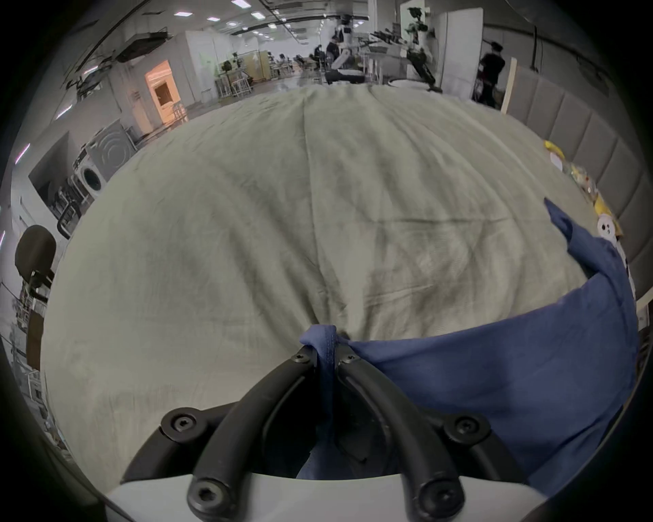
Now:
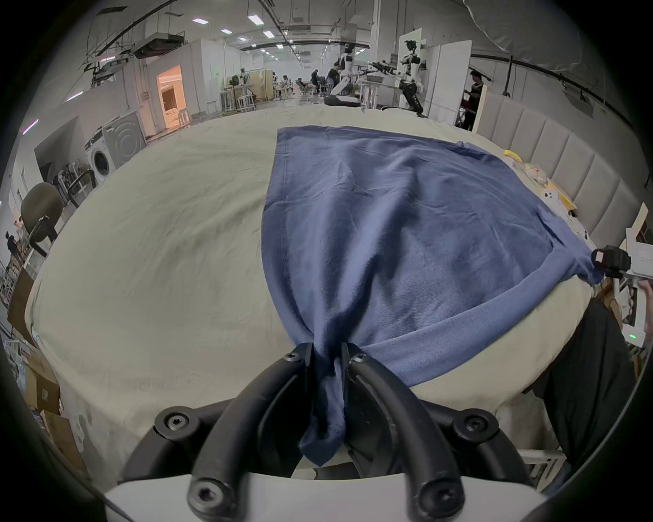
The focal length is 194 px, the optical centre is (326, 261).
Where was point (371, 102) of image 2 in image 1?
[377, 74]
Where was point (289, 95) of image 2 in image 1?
[289, 73]
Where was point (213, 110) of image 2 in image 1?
[208, 99]
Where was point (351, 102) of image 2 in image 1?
[354, 76]
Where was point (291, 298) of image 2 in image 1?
moved
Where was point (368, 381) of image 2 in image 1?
on the gripper
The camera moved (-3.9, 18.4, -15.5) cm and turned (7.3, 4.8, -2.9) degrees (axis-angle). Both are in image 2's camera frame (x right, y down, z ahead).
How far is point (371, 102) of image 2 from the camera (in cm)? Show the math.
Same point in image 1: (377, 74)
Lens distortion: too large to triangulate
Depth ≈ 327.9 cm
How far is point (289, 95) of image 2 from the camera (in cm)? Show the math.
Same point in image 1: (289, 73)
Lens distortion: too large to triangulate
Depth ≈ 478.5 cm
